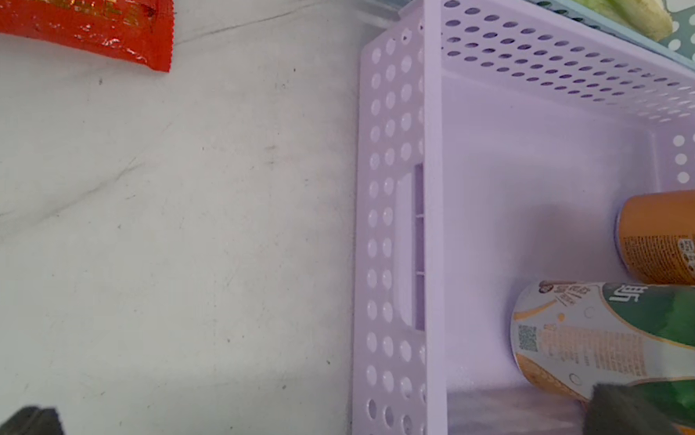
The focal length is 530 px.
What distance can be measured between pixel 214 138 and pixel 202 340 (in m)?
0.094

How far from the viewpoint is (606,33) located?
1.100 ft

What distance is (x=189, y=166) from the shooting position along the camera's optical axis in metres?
0.262

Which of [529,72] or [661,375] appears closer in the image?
[661,375]

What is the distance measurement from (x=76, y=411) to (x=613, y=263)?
394mm

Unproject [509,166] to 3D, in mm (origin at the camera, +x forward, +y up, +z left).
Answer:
(393, 37, -113)

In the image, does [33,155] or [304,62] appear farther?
[304,62]

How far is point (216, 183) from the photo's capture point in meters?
0.270

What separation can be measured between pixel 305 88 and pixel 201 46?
6.6 cm

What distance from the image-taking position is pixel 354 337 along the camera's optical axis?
0.306 metres

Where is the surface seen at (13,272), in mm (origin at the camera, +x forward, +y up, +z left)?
(217, -22, 143)

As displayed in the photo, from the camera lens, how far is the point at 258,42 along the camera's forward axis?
28.6 cm

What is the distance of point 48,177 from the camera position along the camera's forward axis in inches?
8.83

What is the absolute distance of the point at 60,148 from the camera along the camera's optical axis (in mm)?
227

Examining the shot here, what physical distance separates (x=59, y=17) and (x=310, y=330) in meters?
0.194

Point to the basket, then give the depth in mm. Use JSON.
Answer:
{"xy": [392, 223], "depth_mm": 274}

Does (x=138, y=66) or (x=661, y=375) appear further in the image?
(x=661, y=375)

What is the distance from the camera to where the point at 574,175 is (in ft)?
1.416
